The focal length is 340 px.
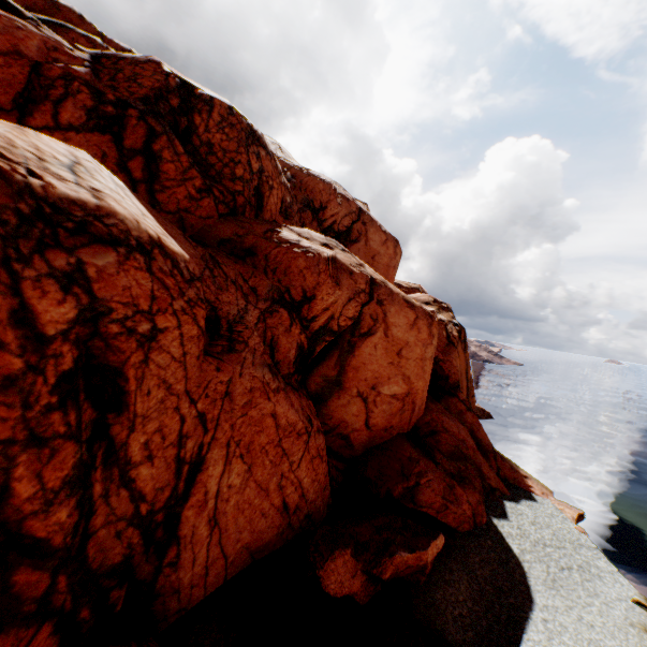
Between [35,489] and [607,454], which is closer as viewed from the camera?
[35,489]

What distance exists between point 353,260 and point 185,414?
1516 cm

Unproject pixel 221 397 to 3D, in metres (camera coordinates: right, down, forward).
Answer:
(-3.43, 2.50, 11.66)

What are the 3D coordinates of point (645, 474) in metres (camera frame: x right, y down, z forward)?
(34.23, 16.07, 35.93)

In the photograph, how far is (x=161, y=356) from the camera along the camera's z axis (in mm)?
8755

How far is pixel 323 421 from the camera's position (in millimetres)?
19967

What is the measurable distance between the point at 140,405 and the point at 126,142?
1198cm

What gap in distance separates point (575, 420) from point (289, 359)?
62.3 metres

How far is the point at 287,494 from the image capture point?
13.8m

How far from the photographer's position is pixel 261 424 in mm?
12902

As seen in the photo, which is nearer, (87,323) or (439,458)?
(87,323)

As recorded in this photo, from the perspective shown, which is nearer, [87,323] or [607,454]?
[87,323]

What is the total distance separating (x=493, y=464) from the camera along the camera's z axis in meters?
27.5

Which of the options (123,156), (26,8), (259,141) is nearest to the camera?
(123,156)

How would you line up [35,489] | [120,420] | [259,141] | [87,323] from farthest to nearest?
[259,141], [120,420], [87,323], [35,489]

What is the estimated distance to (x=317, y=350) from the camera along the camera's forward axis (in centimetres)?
1776

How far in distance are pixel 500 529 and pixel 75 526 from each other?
20326 mm

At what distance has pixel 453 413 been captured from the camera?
1150 inches

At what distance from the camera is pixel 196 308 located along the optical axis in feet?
32.9

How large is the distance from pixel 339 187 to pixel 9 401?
31.6 metres

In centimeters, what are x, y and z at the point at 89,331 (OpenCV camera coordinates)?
(-467, 15, 694)

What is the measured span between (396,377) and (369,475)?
244 inches

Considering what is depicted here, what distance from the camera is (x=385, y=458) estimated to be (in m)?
20.5
